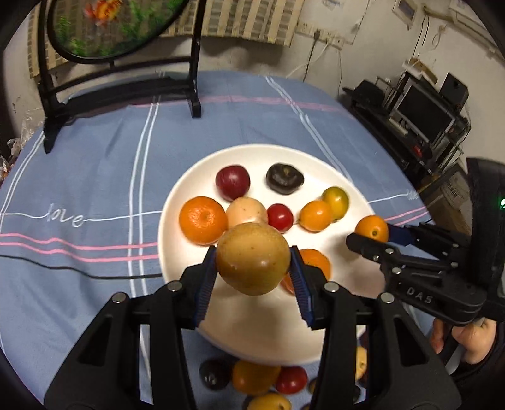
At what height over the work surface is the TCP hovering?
6.2 cm

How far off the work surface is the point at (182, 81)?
3.8 cm

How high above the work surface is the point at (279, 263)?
8.7 cm

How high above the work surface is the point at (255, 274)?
8.6 cm

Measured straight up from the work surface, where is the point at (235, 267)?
8.5 cm

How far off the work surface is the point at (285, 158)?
1.8 cm

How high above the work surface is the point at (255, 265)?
8.9 cm

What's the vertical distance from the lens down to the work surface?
18.7 cm

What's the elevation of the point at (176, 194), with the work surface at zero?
3.1 cm

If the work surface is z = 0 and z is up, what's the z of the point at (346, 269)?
0.0 cm

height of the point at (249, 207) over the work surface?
3.2 cm

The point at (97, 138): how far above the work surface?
0.0 cm

